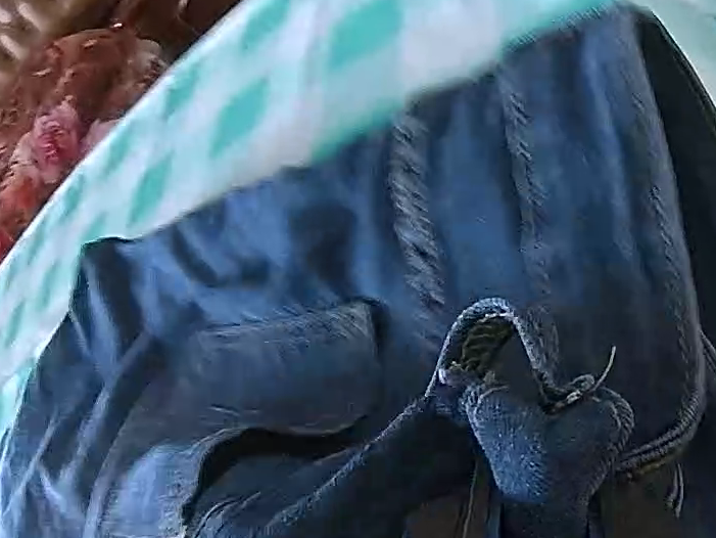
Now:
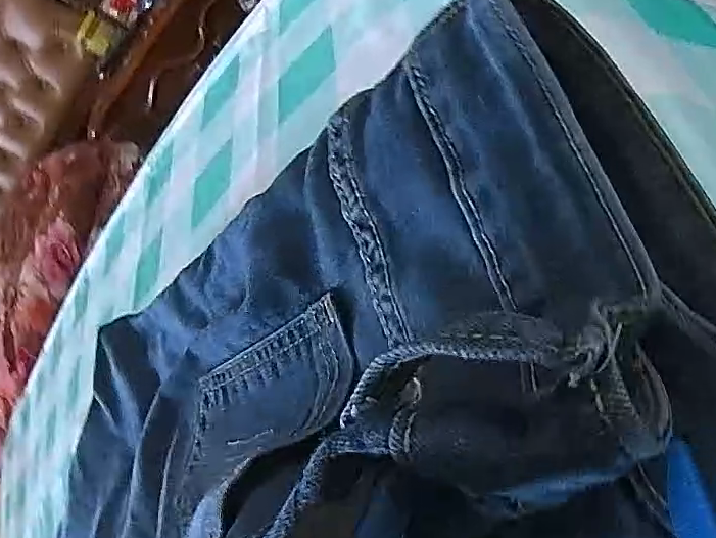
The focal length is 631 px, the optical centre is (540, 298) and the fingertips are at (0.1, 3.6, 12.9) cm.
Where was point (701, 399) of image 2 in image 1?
out of view
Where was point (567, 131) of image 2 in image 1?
[663, 218]
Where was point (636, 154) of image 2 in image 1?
out of view
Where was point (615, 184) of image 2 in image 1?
[700, 284]
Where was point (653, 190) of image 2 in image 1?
out of view
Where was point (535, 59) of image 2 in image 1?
[652, 129]
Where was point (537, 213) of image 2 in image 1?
[612, 302]
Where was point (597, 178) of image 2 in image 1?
[682, 278]
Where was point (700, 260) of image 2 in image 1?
out of view
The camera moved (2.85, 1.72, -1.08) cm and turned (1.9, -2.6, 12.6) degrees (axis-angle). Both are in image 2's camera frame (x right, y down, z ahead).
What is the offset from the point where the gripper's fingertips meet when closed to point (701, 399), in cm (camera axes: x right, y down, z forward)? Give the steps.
Match in image 1: out of view, so can't triangulate
Estimated depth ≈ 14.1 cm
Right of the camera = (x - centre x) · depth / focal length = (701 - 540) · 14.1 / 631 = 3.6 cm
Down from the camera = (y - centre y) · depth / focal length = (399 - 298) · 14.1 / 631 = 2.3 cm
Offset = (right, down, depth) - fingertips = (3.6, 2.3, 14.1) - (0.1, 3.6, 12.9) = (3.5, -1.3, 1.2) cm
Between the fingers? maybe
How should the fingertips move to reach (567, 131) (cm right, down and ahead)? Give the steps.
Match in image 1: (663, 218)
Lens distortion: small
Corrected for the turn = (663, 218) rotated by (-1.9, 2.6, -12.6) degrees = (674, 210)
Parallax in x = 674 - 567 = 107 px
Pixels from centre = 674 - 540 = 134 px
Depth = (focal length · move right - pixels from centre · move ahead) / parallax = (631 · 2.85 - 134 · (-1.08)) / 107 = (1798.35 - (-144.72)) / 107 = 1943.07 / 107 = 18.2 cm
Right of the camera = (x - centre x) · depth / focal length = (567 - 540) · 18.2 / 631 = 0.8 cm
Down from the camera = (y - centre y) · depth / focal length = (131 - 298) · 18.2 / 631 = -4.8 cm
Offset = (right, down, depth) - fingertips = (0.8, -4.8, 18.2) - (0.1, 3.6, 12.9) = (0.7, -8.4, 5.3) cm
Between the fingers? no
